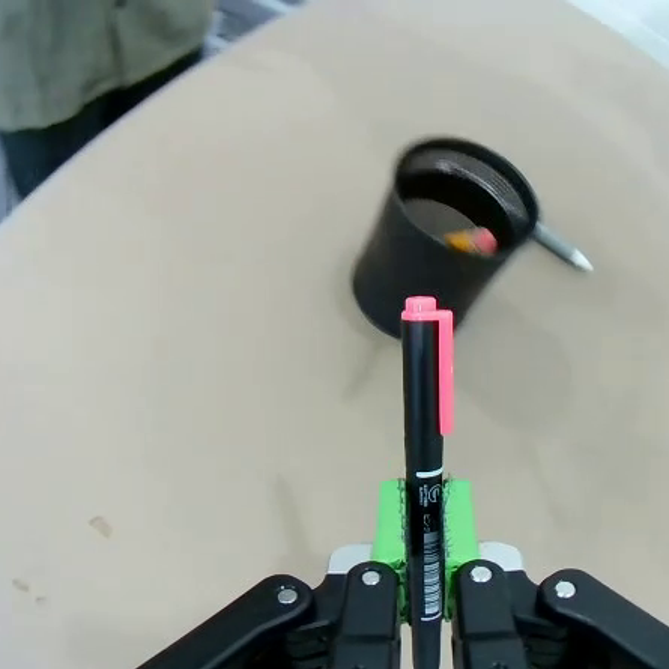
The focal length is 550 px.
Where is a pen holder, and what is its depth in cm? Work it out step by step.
Location: (454, 184)
Endpoints: (367, 318), (498, 154)
Size in the image = sqrt((498 - 367)^2 + (318 - 154)^2) = 210 px
Real size: about 12.2 cm
Distance = focal length * real size / size in the image = 550 * 12.2 / 210 = 32.0 cm
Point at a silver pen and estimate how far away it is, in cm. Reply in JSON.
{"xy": [556, 251], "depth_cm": 39.8}
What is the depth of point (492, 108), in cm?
45.5
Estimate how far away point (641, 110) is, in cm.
54.5
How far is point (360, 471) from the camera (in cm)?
29.3
